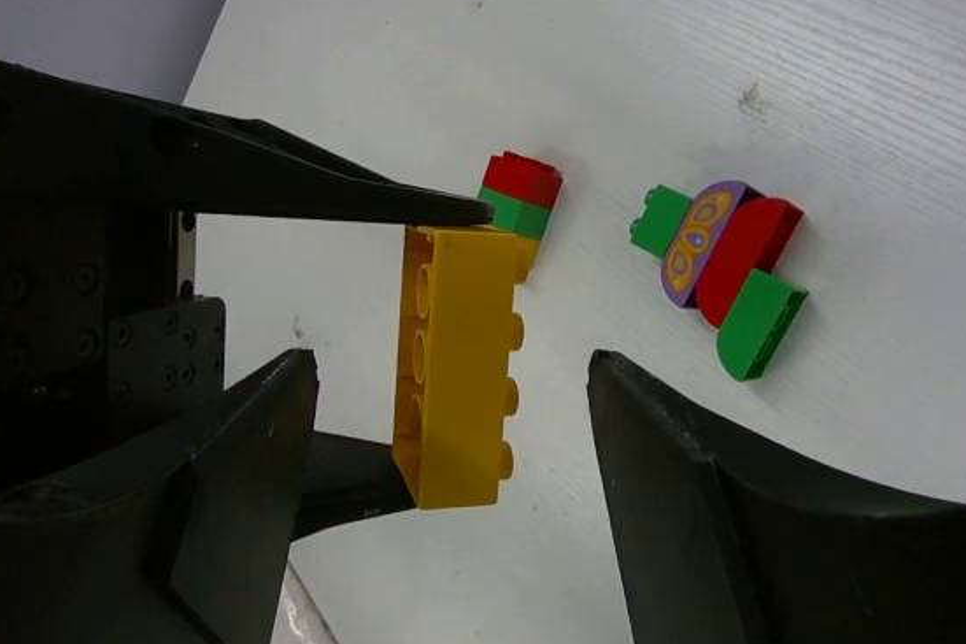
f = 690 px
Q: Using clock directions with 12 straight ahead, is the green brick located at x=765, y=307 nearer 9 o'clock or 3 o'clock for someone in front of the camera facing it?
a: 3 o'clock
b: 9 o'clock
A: b
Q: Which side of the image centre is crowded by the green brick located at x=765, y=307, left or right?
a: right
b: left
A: a
